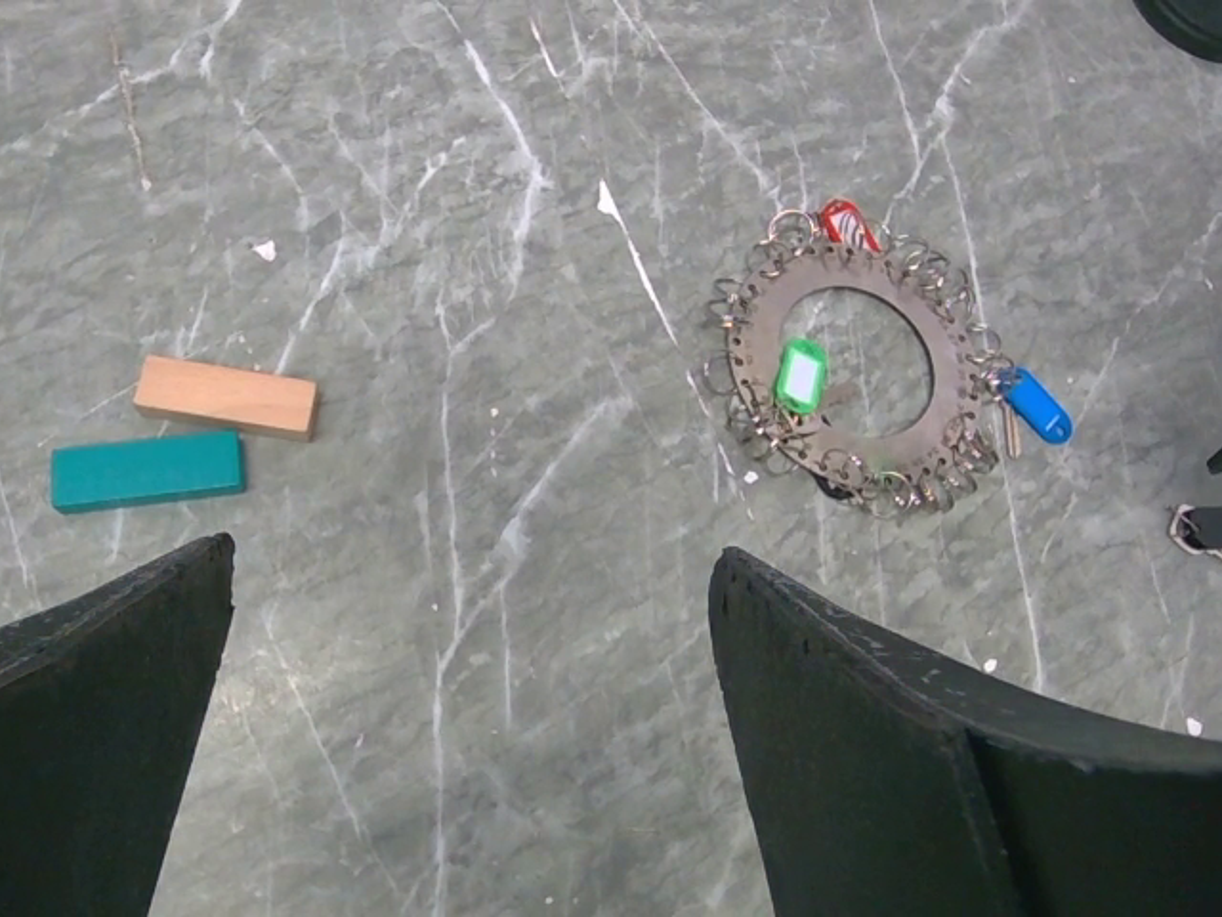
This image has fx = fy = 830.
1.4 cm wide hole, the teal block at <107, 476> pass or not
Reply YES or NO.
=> NO
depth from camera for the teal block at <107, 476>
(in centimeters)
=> about 34.3 cm
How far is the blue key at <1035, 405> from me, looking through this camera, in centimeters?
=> about 43.1 cm
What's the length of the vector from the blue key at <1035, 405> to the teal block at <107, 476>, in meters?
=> about 0.456 m
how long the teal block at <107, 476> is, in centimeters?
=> about 7.7 cm
